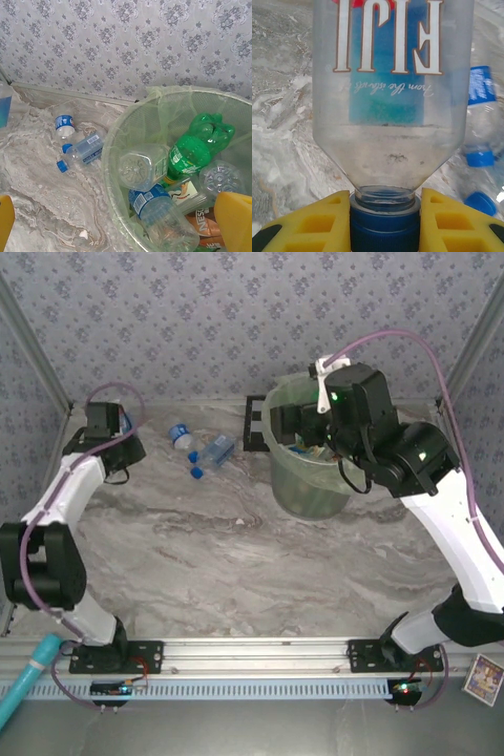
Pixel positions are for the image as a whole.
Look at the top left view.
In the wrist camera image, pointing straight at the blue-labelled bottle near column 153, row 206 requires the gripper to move down.
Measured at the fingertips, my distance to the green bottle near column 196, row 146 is 0.248 m.
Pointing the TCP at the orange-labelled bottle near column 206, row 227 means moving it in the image down.
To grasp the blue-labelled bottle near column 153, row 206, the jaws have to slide right.
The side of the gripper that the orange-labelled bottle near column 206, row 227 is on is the right.
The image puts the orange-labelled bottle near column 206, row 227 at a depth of 0.301 m.
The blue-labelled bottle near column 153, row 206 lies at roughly 0.318 m from the camera.
